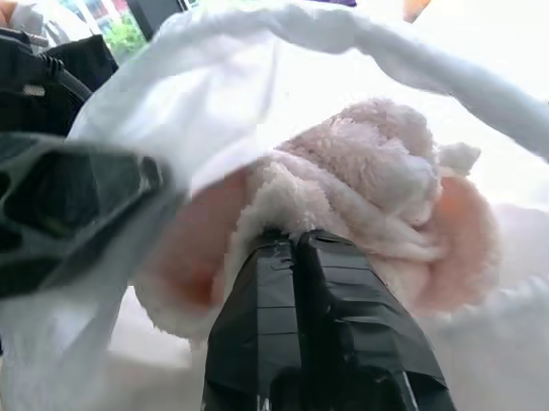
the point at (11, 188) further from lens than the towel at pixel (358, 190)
No.
